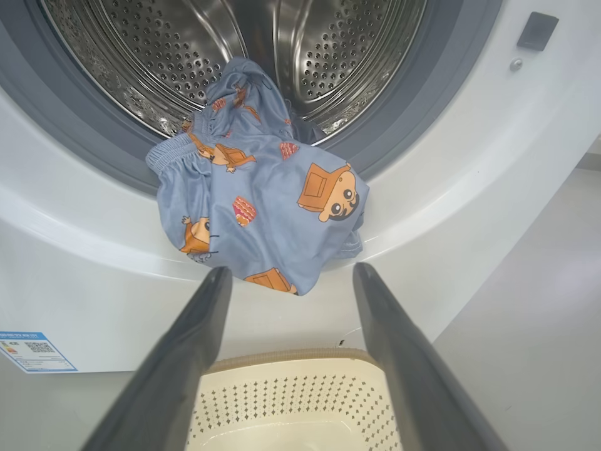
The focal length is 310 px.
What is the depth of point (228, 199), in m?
0.205
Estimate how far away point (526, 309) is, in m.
0.573
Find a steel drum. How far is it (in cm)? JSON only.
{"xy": [338, 51], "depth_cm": 49.6}
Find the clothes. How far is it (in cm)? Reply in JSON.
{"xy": [292, 270], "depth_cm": 22.1}
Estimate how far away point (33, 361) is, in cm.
34.3
